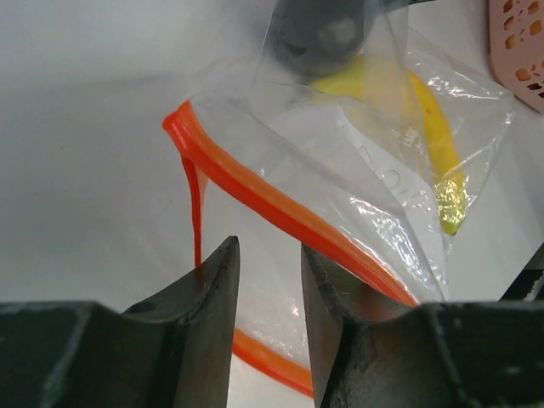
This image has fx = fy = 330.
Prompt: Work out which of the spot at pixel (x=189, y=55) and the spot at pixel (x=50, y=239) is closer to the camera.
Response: the spot at pixel (x=50, y=239)

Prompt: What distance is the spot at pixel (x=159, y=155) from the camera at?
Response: 17.6 cm

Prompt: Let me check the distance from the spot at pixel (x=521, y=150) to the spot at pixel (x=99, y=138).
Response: 42.3 cm

